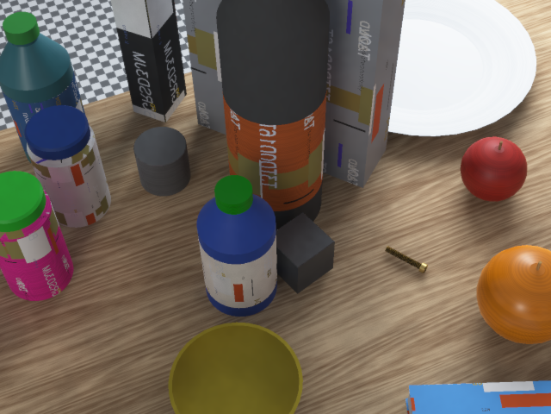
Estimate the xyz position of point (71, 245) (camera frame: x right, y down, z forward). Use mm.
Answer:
(-194, 37, 817)

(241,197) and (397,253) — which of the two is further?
(397,253)

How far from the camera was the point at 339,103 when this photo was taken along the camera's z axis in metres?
0.781

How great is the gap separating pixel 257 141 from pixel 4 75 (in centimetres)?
25.3

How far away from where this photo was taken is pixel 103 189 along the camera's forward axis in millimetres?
813

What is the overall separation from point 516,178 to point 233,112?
0.283m

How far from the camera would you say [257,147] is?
0.722m

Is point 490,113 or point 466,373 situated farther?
point 490,113

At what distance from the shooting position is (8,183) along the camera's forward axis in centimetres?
70.8

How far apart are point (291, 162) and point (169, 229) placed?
15.9 cm

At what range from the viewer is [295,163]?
74.1 centimetres

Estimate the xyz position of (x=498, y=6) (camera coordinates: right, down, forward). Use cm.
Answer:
(25.7, -23.1, 98.9)

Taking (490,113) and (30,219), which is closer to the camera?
(30,219)

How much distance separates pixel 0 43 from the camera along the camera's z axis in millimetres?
2012

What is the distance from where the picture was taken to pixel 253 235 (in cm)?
68.9

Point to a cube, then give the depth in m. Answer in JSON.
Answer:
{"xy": [303, 253], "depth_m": 0.755}

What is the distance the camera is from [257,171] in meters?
0.748

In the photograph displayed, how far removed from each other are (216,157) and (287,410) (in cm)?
29.6

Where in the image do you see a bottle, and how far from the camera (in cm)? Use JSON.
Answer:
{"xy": [238, 248], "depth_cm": 68.8}
